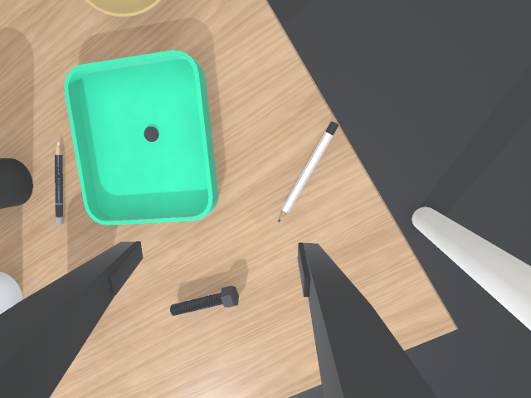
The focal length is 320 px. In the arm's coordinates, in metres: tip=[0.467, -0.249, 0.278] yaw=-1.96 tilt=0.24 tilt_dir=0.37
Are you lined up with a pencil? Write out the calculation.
Pencil: at (309, 169)
Where the gripper would land: (292, 177)
Error right in the picture ≈ 0.021 m
Error up in the picture ≈ 0.011 m
Picture right, in the arm's axes = (cos(yaw), sin(yaw)) = (cos(-1.96), sin(-1.96)) = (-0.379, -0.925)
Picture up, in the arm's axes = (-sin(yaw), cos(yaw)) = (0.925, -0.379)
Move = error right × picture right + error up × picture up = 0.021 × (-0.379, -0.925) + 0.011 × (0.925, -0.379) = (0.002, -0.024) m
Goal = tip + move = (0.467, -0.249) + (0.002, -0.024) = (0.469, -0.273) m
Distance to move = √(0.002² + (-0.024)²) = 0.024 m
Lined up (within 0.02 m)? 0.024 ≥ 0.02, so no
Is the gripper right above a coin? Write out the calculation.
Coin: at (151, 133)
Where the gripper would land: (292, 177)
Error right in the picture ≈ -0.184 m
Error up in the picture ≈ 0.054 m
Picture right, in the arm's axes = (cos(yaw), sin(yaw)) = (cos(-1.96), sin(-1.96)) = (-0.379, -0.925)
Picture up, in the arm's axes = (-sin(yaw), cos(yaw)) = (0.925, -0.379)
Move = error right × picture right + error up × picture up = -0.184 × (-0.379, -0.925) + 0.054 × (0.925, -0.379) = (0.120, 0.150) m
Goal = tip + move = (0.467, -0.249) + (0.120, 0.150) = (0.587, -0.099) m
Distance to move = √(0.120² + 0.150²) = 0.192 m
Lined up (within 0.02 m)? 0.192 ≥ 0.02, so no
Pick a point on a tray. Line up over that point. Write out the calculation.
Tray: at (122, 148)
Where the gripper would land: (292, 177)
Error right in the picture ≈ -0.229 m
Error up in the picture ≈ 0.035 m
Picture right, in the arm's axes = (cos(yaw), sin(yaw)) = (cos(-1.96), sin(-1.96)) = (-0.379, -0.925)
Picture up, in the arm's axes = (-sin(yaw), cos(yaw)) = (0.925, -0.379)
Move = error right × picture right + error up × picture up = -0.229 × (-0.379, -0.925) + 0.035 × (0.925, -0.379) = (0.119, 0.199) m
Goal = tip + move = (0.467, -0.249) + (0.119, 0.199) = (0.586, -0.050) m
Distance to move = √(0.119² + 0.199²) = 0.232 m
Lined up already (within 0.02 m)? 0.232 ≥ 0.02, so no
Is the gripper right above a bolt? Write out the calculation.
Bolt: at (207, 301)
Where the gripper would land: (292, 177)
Error right in the picture ≈ -0.109 m
Error up in the picture ≈ -0.167 m
Picture right, in the arm's axes = (cos(yaw), sin(yaw)) = (cos(-1.96), sin(-1.96)) = (-0.379, -0.925)
Picture up, in the arm's axes = (-sin(yaw), cos(yaw)) = (0.925, -0.379)
Move = error right × picture right + error up × picture up = -0.109 × (-0.379, -0.925) + (-0.167) × (0.925, -0.379) = (-0.113, 0.164) m
Goal = tip + move = (0.467, -0.249) + (-0.113, 0.164) = (0.354, -0.085) m
Distance to move = √((-0.113)² + 0.164²) = 0.199 m
Lined up (within 0.02 m)? 0.199 ≥ 0.02, so no
